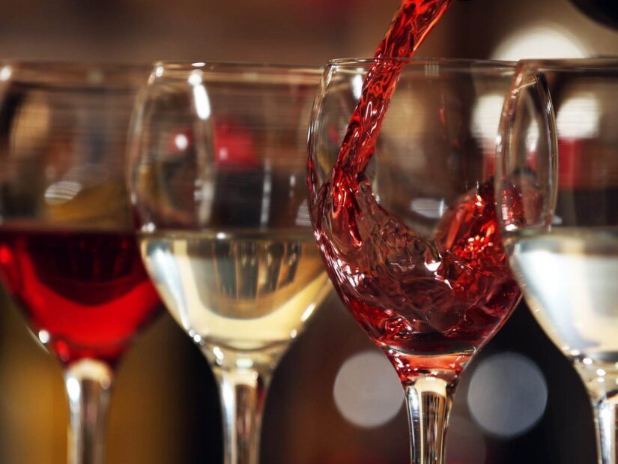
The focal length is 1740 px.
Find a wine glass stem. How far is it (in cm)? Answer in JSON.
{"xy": [242, 412], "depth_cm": 64.5}
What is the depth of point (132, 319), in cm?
71.1
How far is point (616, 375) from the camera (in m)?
0.51
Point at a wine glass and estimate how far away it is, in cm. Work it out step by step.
Position in the image: (416, 224)
Endpoints: (404, 61), (434, 463)
Apparent size = √((434 − 404)² + (463 − 61)²) = 403 px
Physical size ≈ 12.5 cm
Distance from the camera = focal length × physical size ÷ apparent size = 1740 × 12.5 ÷ 403 = 54.0 cm
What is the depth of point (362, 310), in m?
0.55
